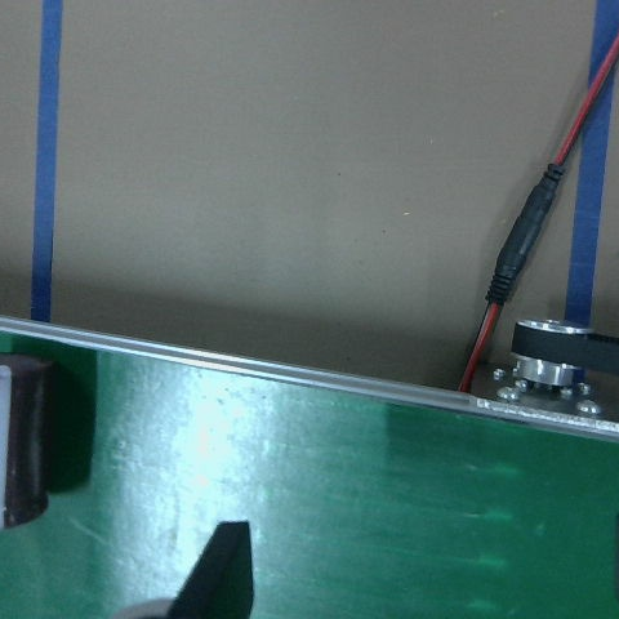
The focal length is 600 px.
With depth held fixed, what translation aligns the gripper with the capacitor at (1, 445)? A rough figure will do. left 0.14 m, then up 0.01 m
Is the capacitor at (1, 445) beyond where the jaws end up after a 0.02 m advance along their pointing direction? (yes/no) yes
